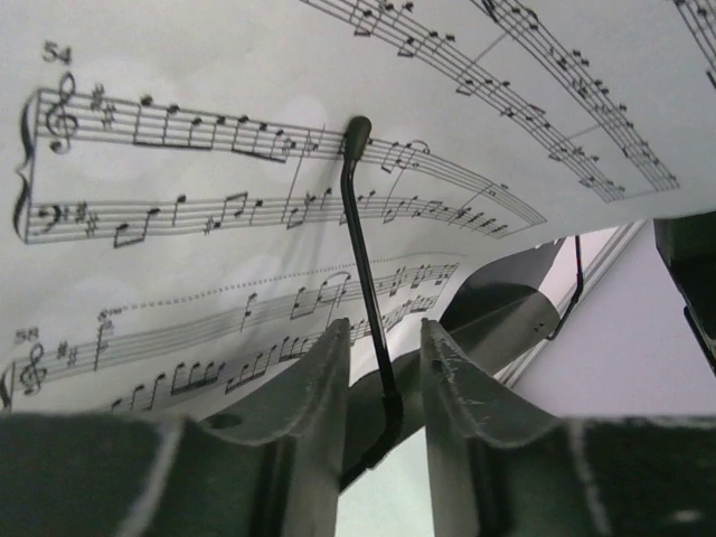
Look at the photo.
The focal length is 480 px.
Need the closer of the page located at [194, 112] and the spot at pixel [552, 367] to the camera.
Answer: page located at [194, 112]
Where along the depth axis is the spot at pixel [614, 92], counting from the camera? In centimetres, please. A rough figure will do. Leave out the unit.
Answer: 11
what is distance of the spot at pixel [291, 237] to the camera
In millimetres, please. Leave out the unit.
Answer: 122
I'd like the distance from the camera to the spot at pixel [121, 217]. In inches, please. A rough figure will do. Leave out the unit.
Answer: 3
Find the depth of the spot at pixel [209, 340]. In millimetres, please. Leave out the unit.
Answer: 121
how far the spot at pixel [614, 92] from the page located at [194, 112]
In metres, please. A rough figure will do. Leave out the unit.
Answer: 0.10
